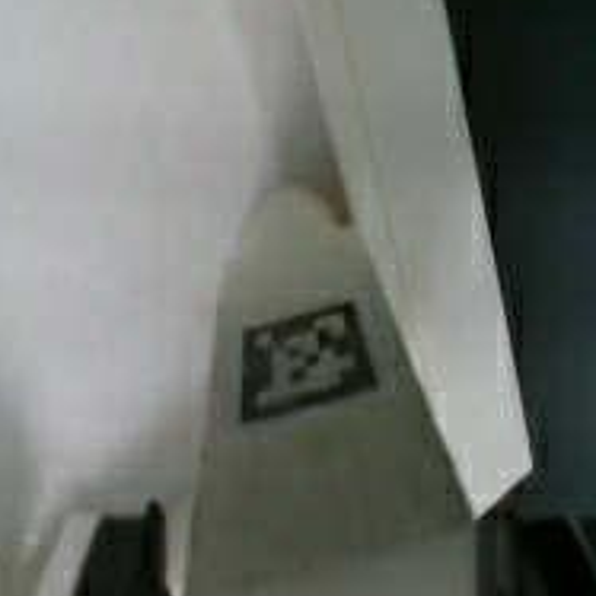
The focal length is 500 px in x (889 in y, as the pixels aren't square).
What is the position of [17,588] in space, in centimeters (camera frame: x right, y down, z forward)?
(-8.3, 4.8, 15.0)

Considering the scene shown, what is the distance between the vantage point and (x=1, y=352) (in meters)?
0.137

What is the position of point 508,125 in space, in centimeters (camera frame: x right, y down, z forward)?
(5.8, -2.7, 14.0)

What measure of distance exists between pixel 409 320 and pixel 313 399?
51 millimetres

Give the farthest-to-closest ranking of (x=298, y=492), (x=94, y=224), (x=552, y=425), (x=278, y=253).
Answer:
1. (x=552, y=425)
2. (x=94, y=224)
3. (x=278, y=253)
4. (x=298, y=492)

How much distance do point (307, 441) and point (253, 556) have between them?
0.013m

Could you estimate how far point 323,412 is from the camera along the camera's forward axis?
71 millimetres

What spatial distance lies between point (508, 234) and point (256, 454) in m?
0.104

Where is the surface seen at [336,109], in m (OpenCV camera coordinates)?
(0.008, -0.023, 0.108)

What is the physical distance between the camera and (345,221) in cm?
13.6

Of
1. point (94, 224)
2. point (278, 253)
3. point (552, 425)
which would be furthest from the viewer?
point (552, 425)

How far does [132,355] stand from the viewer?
140mm

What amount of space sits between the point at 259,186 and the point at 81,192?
0.046m

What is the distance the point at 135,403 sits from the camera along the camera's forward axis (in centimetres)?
14.3

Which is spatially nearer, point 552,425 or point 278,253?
point 278,253

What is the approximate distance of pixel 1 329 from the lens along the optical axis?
0.136 metres

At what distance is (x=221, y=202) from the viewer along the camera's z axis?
0.441ft

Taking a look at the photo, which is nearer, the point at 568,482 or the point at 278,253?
the point at 278,253

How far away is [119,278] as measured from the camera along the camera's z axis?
13.6 cm

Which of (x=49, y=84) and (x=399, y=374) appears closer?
(x=399, y=374)

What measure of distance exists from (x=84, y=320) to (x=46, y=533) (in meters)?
0.040

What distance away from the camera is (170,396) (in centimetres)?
14.3

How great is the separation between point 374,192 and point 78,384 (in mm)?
87
